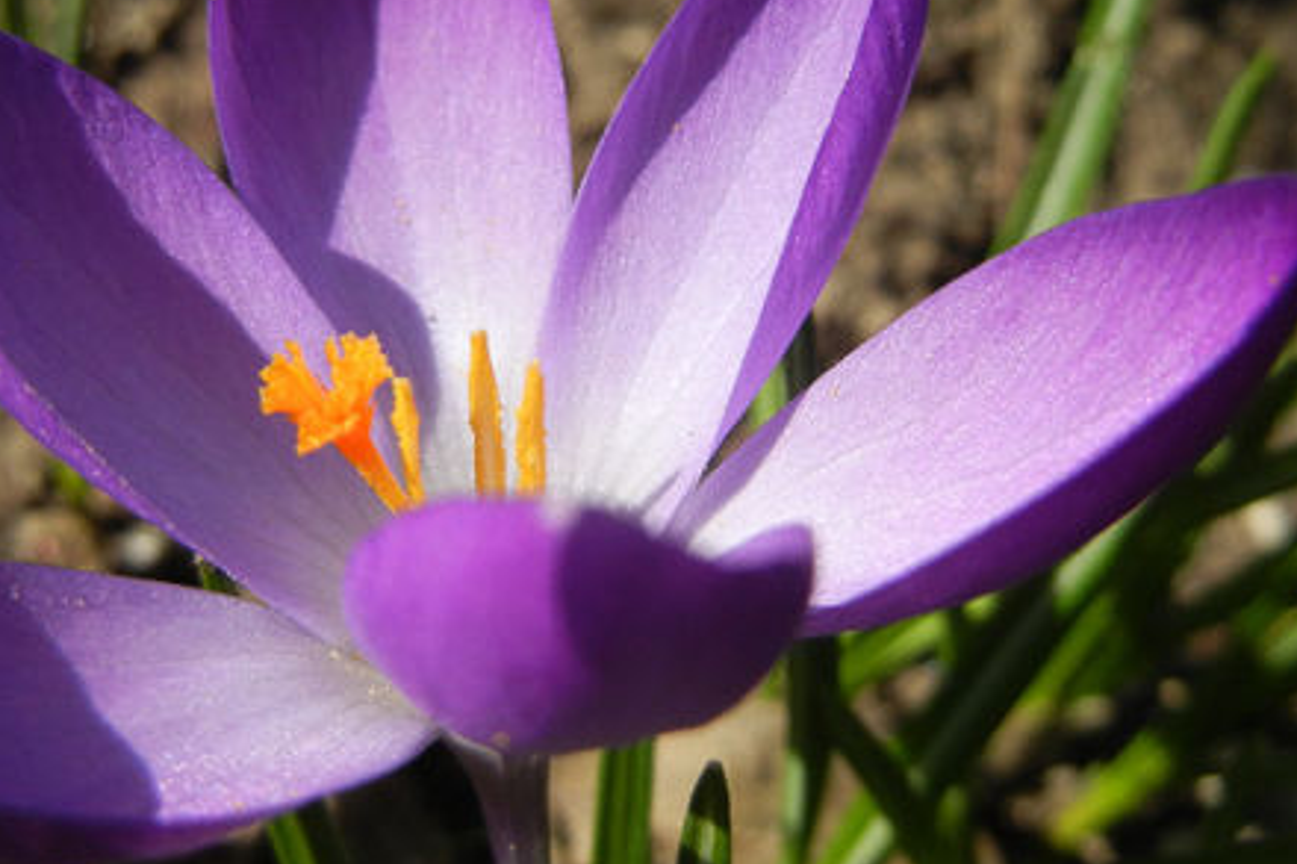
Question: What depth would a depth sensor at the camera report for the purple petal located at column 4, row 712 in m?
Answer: around 0.109 metres

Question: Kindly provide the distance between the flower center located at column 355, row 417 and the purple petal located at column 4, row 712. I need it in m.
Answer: around 0.021 metres

